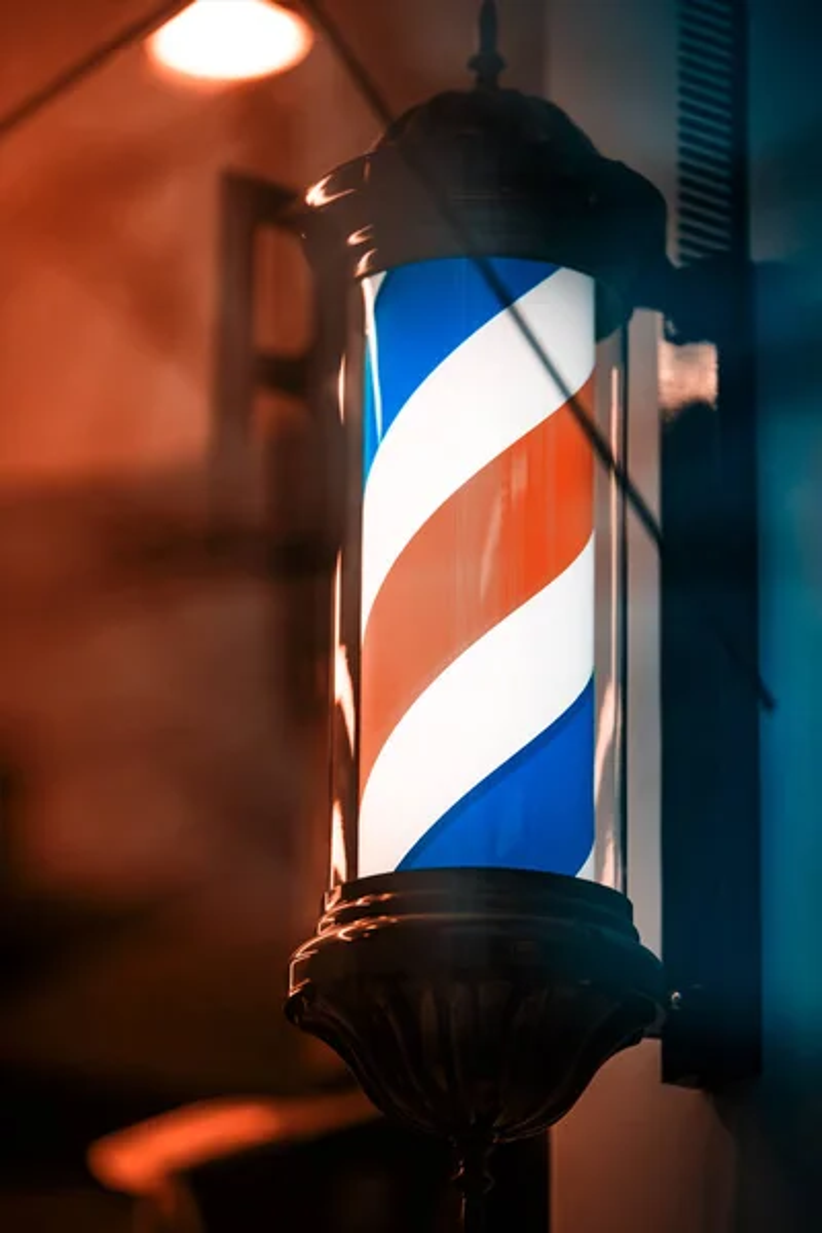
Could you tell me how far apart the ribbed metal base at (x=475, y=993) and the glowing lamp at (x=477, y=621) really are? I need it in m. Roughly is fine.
0.2 meters
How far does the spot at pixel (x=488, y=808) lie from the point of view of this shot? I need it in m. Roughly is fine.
1.8 meters
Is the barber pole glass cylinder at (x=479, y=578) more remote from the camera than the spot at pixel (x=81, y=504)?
no
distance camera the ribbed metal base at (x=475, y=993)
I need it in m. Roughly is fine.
1.7 meters
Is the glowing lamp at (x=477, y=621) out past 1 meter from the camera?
yes
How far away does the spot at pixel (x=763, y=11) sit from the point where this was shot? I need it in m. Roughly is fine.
2.0 meters
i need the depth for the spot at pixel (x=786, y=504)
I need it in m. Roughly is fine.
1.9 meters
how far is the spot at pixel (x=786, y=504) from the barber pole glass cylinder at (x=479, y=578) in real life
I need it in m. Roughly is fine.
0.2 meters
